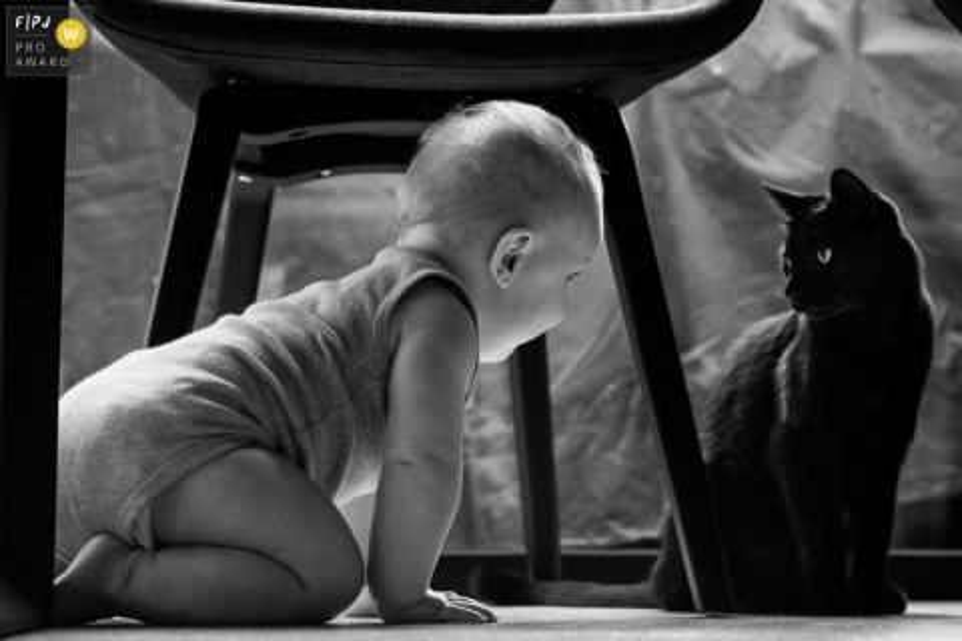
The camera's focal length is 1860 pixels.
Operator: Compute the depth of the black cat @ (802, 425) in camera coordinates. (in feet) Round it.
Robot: about 5 feet
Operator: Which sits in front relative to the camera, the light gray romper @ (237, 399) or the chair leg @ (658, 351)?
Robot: the light gray romper
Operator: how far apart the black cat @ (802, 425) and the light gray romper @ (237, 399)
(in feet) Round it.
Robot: about 2 feet
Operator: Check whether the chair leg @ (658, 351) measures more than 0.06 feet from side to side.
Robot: yep
